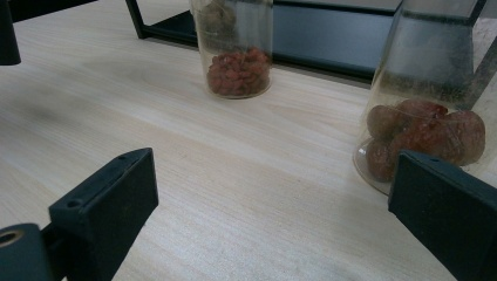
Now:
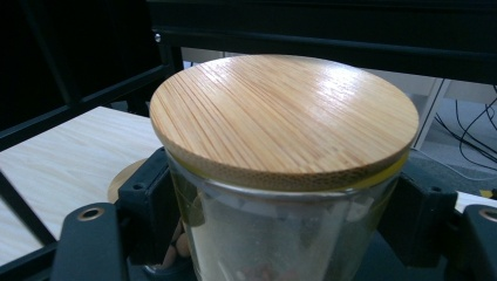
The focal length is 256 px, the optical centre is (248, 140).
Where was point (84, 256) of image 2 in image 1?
on the gripper
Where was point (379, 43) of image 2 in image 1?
out of view
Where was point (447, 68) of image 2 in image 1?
out of view
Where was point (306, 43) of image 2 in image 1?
out of view
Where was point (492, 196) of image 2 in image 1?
out of view
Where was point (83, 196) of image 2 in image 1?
[149, 20]
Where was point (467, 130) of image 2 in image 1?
out of view
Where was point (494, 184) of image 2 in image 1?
out of view
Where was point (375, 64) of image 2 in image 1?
out of view
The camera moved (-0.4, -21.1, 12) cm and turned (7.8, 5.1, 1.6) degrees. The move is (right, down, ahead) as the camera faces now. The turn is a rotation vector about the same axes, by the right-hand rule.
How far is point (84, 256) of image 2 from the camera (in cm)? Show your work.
In image 1: it moves with the camera, so can't triangulate
Depth ≈ 4.9 cm
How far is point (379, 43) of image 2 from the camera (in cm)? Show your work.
In image 1: out of view, so can't triangulate
Depth ≈ 20.2 cm
